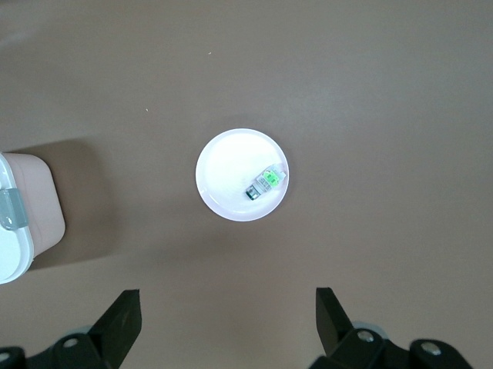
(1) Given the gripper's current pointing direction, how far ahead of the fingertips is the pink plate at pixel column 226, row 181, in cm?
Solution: The pink plate is 44.3 centimeters ahead.
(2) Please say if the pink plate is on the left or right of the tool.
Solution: Pretty sure it's left.
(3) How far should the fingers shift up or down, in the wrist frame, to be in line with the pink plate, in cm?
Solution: Move 1.8 centimeters up.
